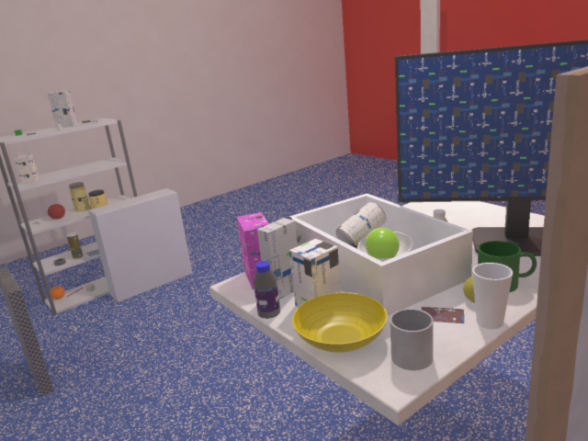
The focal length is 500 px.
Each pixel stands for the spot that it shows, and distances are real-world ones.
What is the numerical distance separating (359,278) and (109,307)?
74.07 inches

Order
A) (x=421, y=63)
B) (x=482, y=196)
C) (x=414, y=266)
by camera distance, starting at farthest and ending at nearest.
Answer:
(x=482, y=196) > (x=421, y=63) > (x=414, y=266)

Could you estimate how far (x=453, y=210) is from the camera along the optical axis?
156.2 centimetres

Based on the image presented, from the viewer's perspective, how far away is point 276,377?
6.336ft

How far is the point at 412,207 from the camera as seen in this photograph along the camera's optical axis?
5.339 ft

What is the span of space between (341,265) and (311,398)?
0.86 m

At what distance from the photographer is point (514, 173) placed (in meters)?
1.24

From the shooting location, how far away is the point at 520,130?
1203mm

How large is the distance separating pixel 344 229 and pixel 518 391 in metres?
1.00

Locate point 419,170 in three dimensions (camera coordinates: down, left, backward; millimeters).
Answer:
(-129, -324, -1294)

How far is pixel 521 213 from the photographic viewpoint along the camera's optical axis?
4.216 ft

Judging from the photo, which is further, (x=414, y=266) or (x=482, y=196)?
(x=482, y=196)

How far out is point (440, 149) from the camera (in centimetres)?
126.2

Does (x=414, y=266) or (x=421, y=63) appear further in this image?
(x=421, y=63)

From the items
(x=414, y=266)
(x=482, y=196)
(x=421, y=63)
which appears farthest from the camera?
(x=482, y=196)

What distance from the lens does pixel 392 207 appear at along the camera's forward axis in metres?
1.32

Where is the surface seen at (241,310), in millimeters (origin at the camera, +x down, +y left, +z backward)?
(204, 120, -1141)

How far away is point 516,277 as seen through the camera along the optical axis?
1.08 m

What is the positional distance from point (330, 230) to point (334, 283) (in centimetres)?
31.2

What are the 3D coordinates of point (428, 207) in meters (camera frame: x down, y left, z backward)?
(-0.043, -0.434, -1.613)

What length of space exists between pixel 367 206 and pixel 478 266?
0.36 m

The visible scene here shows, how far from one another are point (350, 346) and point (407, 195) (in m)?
0.56
